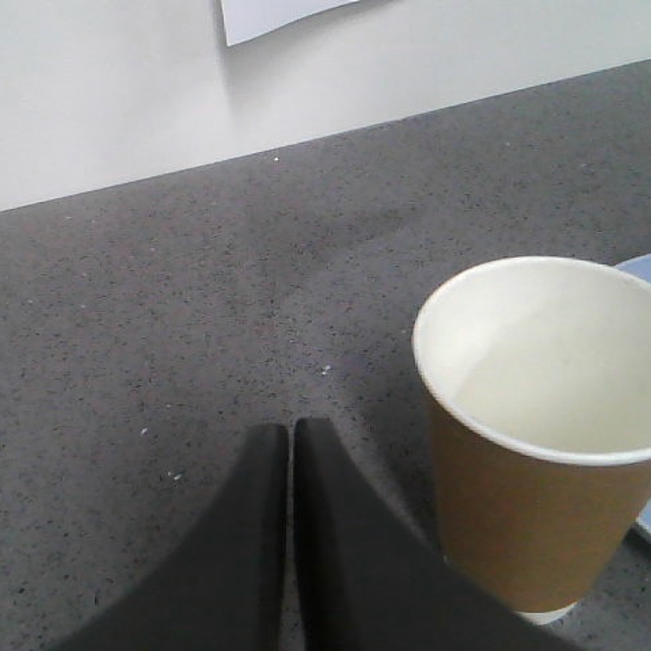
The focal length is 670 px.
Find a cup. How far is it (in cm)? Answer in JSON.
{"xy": [570, 376], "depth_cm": 25.0}
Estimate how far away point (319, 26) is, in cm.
53.6
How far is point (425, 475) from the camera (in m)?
0.322
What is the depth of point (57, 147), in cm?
54.3
